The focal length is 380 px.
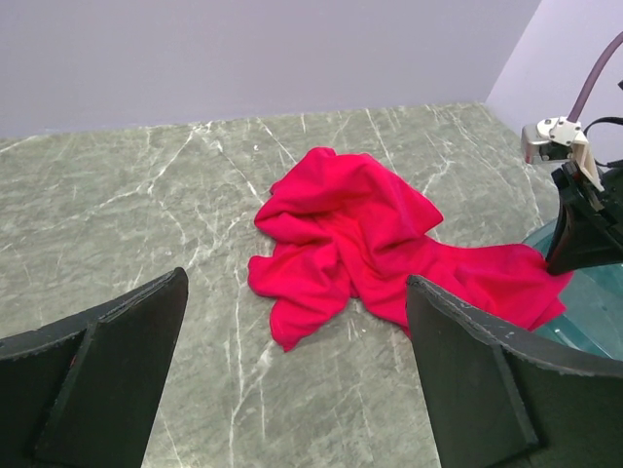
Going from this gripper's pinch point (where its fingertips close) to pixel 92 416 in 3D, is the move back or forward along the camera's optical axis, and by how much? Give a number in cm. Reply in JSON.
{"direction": "back", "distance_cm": 6.2}

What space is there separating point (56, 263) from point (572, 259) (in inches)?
22.63

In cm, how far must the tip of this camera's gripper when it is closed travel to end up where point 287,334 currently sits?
27.1

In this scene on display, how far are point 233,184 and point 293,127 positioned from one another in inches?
7.83

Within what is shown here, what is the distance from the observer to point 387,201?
46.3 centimetres

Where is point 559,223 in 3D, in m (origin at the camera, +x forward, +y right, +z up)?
(0.410, 0.271, 0.014)

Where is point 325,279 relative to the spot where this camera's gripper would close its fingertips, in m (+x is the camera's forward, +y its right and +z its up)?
(0.265, 0.023, -0.029)

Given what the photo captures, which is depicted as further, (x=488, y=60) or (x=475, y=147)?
(x=488, y=60)

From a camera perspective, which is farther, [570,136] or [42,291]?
[42,291]

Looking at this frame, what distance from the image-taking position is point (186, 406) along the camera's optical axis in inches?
14.25

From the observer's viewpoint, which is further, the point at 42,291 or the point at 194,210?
the point at 194,210

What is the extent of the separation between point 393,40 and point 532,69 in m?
0.352

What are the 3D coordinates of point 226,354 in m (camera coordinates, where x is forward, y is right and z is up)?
(0.402, -0.089, -0.124)

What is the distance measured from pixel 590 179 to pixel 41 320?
1.826 ft

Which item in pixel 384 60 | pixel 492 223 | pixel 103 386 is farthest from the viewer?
pixel 384 60

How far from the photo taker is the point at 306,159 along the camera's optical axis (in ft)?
1.656

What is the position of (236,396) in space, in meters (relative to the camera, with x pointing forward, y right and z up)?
(0.376, -0.074, -0.158)

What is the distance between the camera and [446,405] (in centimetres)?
10.4

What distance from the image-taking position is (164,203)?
1.720 ft

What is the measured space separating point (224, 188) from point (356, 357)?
306mm

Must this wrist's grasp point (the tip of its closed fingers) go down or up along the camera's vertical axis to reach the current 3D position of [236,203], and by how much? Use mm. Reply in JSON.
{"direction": "up", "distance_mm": 65}

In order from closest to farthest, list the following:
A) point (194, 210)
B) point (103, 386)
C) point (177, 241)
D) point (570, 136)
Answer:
point (103, 386) → point (570, 136) → point (177, 241) → point (194, 210)

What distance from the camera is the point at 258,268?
0.456 metres

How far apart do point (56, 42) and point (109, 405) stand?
0.575 m

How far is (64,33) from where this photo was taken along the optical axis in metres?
0.493

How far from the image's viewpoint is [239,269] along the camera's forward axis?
47.5 cm

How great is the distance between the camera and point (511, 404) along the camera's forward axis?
70mm
